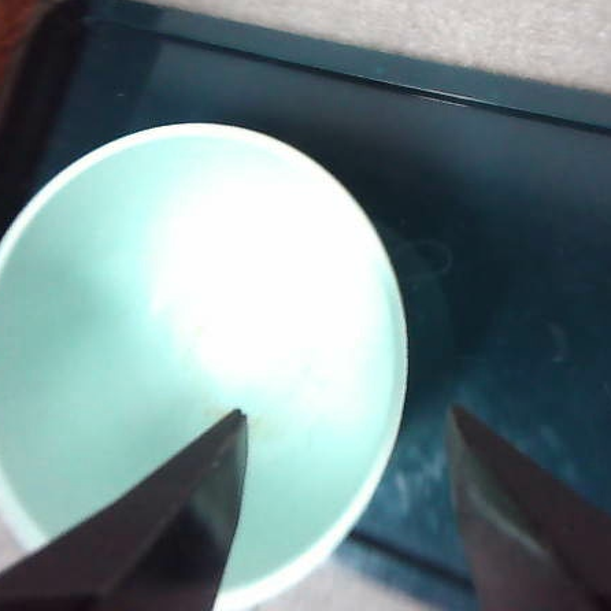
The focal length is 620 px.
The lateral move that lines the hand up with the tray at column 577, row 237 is 0.071 m right.
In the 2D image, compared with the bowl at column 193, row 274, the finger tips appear lower.
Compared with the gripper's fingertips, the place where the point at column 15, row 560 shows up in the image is lower.
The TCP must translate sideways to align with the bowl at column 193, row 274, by 0.052 m left.
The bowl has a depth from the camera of 0.210 m.
